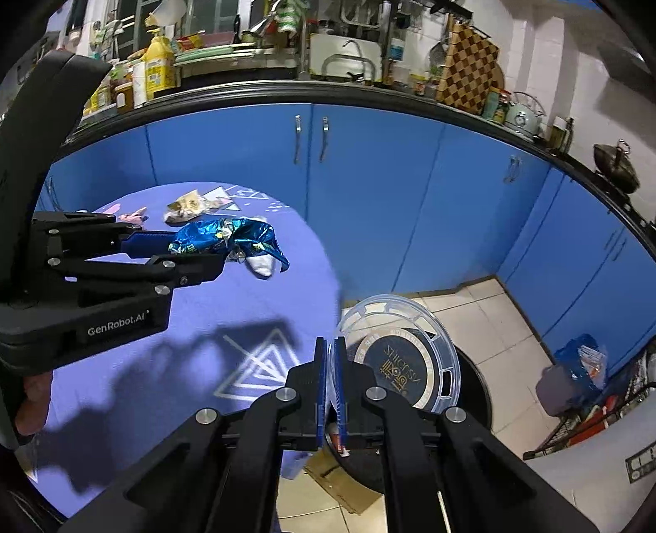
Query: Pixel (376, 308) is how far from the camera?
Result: Approximately 14.3 centimeters.
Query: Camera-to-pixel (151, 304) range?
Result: Approximately 7.7 centimeters.
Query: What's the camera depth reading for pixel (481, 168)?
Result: Approximately 67.6 centimeters.
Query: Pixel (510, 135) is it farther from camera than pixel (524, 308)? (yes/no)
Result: No.
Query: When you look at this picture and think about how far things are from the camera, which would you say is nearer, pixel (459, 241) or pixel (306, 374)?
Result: Pixel (306, 374).
